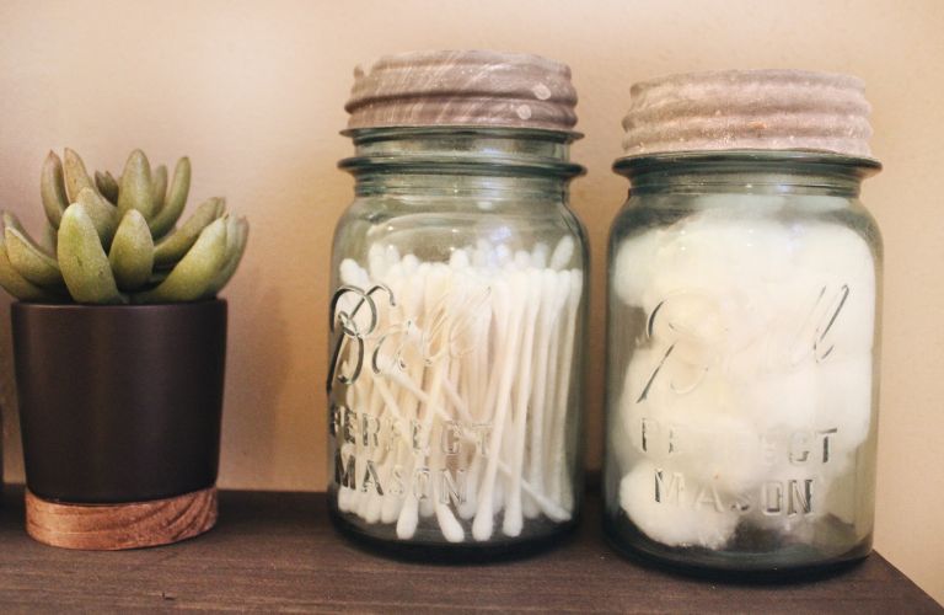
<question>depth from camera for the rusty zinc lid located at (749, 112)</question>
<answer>38.1 centimetres from the camera.</answer>
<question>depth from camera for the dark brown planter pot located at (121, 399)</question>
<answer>40.6 centimetres from the camera.</answer>
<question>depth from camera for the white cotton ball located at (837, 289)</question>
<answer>38.6 centimetres from the camera.</answer>
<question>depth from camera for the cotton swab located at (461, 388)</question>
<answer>40.0 centimetres from the camera.</answer>
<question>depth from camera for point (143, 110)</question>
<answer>47.7 centimetres from the camera.</answer>
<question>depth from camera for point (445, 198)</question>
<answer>40.8 centimetres from the camera.</answer>
